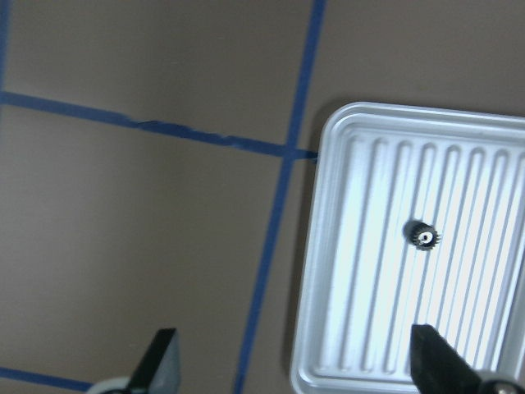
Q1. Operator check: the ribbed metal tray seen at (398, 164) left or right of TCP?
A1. right

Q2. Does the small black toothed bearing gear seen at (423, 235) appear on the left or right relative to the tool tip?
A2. right

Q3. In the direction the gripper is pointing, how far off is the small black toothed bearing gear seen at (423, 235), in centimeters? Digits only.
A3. 15.6

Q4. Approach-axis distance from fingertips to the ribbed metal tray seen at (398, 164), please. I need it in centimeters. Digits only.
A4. 15.9

